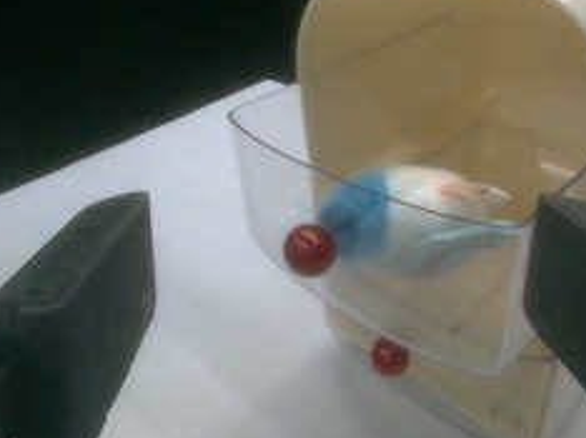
The longest measurement of the blue-and-white soft toy is around 5.5 cm.
The blue-and-white soft toy is roughly 3.5 cm across.
